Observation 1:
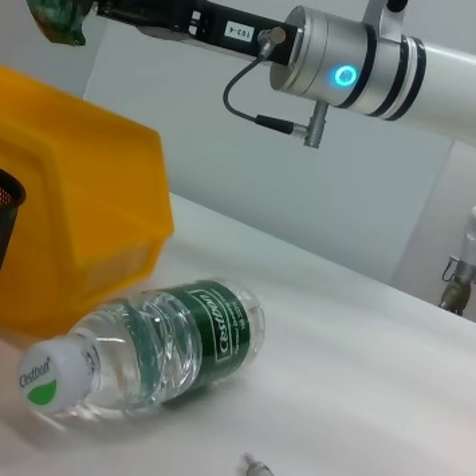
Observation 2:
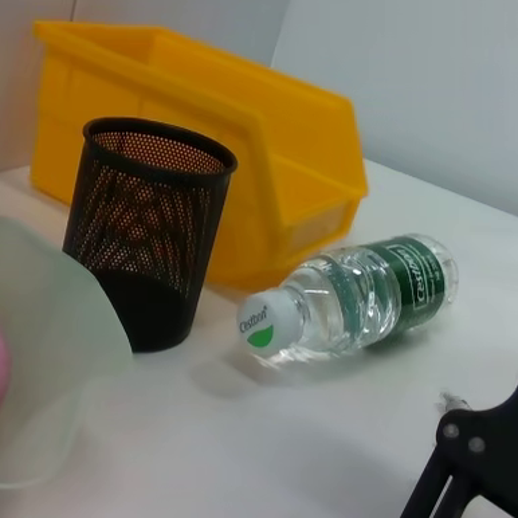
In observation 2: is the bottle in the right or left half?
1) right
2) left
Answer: 1) right
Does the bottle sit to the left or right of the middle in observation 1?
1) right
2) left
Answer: 2) left
